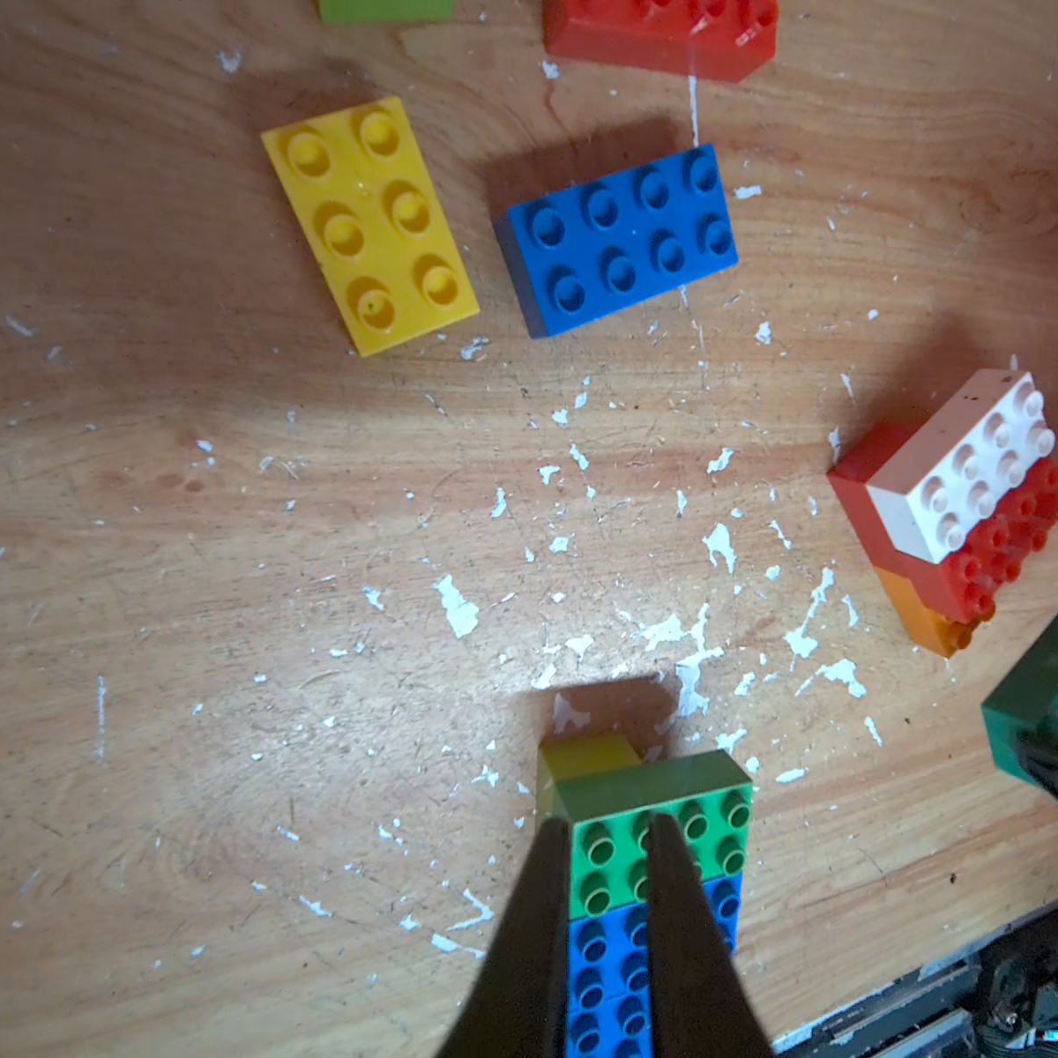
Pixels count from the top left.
Operator: Suppose someone at the camera is told the red lego brick at (712, 38) is leftward of the yellow brick at (347, 160). Were they told the truth?
Robot: no
Operator: False or true: from the camera, it is false that the red lego brick at (712, 38) is left of the yellow brick at (347, 160)?
Robot: true
